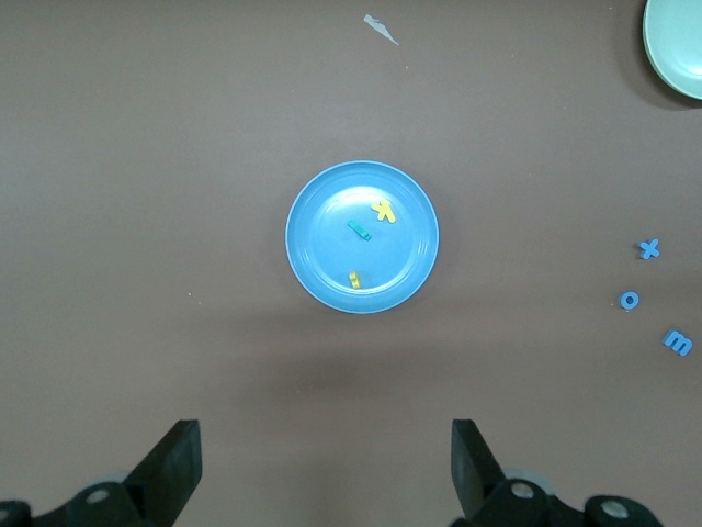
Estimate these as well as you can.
1. What is the remaining forward travel for the fingers to reach the blue plate at (340, 235)?
40.8 centimetres ahead.
2. In the wrist cam view, is the blue plate at (340, 235) up or down from where the gripper points, and by how much?
Target offset 7.0 centimetres up.
